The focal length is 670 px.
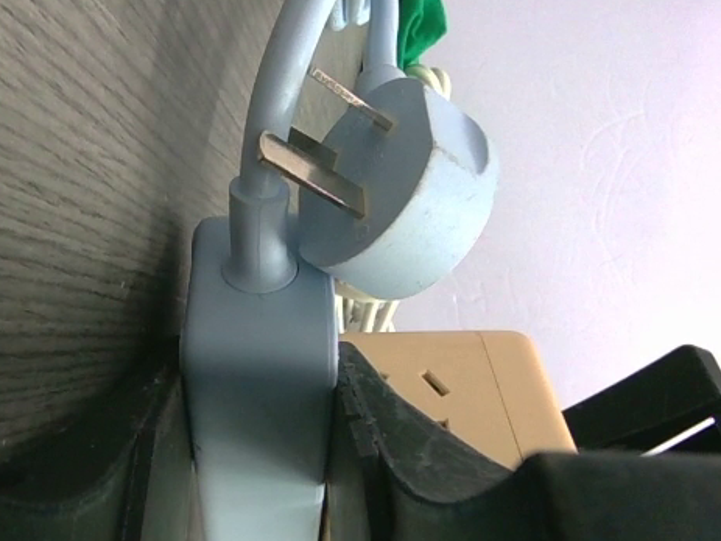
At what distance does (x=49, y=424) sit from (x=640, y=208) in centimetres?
74.5

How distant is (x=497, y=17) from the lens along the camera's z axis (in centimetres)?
77.2

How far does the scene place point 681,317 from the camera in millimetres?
742

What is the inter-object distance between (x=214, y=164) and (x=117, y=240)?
0.174ft

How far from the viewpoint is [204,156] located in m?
0.143

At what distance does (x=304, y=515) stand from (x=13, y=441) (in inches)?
2.86

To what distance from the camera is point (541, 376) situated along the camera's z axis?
17.3 cm

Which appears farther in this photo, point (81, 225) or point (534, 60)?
point (534, 60)

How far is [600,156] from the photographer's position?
0.757 m

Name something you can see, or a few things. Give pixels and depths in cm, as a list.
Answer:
- strip (257, 364): 11.2 cm
- round blue plug (404, 184): 10.9 cm

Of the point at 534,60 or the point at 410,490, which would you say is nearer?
the point at 410,490

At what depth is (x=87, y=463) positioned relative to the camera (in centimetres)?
7.6

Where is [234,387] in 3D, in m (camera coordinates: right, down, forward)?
(-0.022, 0.020, 0.114)

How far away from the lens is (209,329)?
0.112m

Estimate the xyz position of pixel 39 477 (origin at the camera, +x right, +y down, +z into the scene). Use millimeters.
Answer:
(-35, 23, 69)

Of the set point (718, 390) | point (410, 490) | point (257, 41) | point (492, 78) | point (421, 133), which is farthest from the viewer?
point (492, 78)

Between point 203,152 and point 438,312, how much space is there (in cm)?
61.5

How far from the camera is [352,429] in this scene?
97 mm
